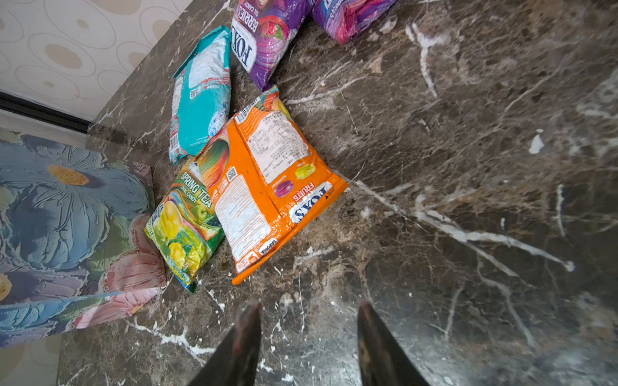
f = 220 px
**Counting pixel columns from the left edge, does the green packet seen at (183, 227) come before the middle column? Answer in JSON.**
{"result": "yes"}

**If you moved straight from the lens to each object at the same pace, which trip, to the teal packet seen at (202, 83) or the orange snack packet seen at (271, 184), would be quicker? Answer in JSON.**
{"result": "the orange snack packet"}

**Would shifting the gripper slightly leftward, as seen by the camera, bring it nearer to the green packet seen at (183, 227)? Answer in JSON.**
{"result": "yes"}

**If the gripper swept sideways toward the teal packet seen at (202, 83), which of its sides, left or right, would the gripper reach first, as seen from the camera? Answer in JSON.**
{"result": "right"}

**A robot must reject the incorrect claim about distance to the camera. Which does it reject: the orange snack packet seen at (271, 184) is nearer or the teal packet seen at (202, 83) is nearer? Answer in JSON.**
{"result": "the teal packet is nearer"}

